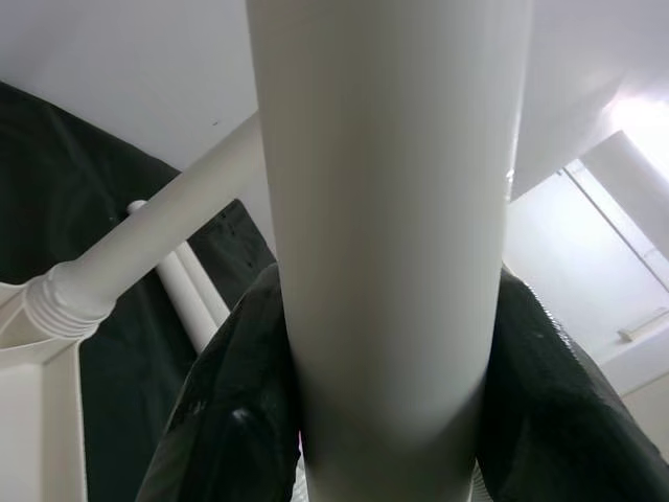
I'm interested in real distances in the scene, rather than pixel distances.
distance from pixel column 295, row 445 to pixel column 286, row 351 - 1.6 cm
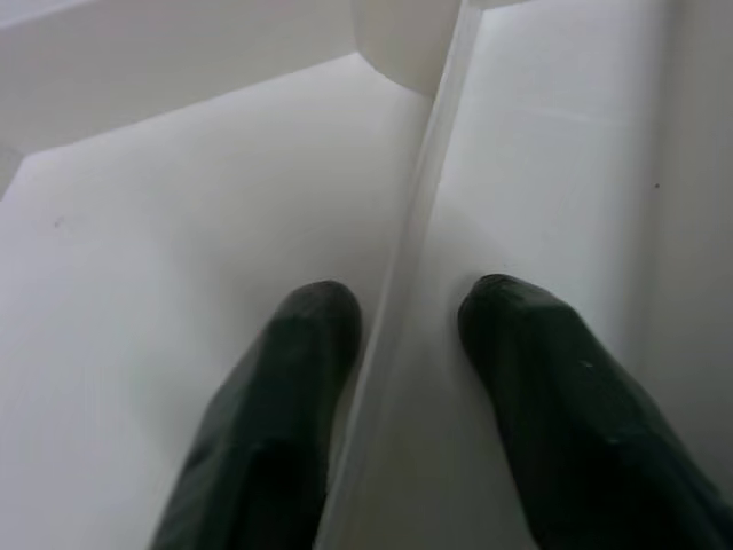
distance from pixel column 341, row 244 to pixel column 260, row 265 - 2.3 cm
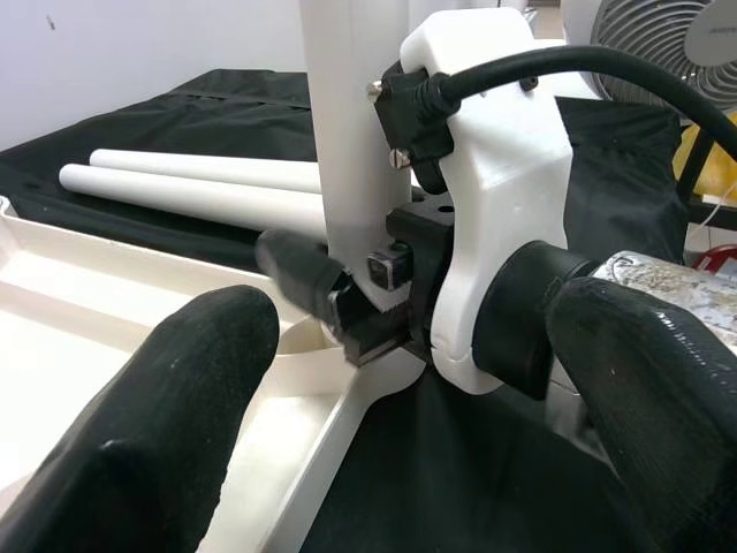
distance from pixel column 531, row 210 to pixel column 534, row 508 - 11.6 cm
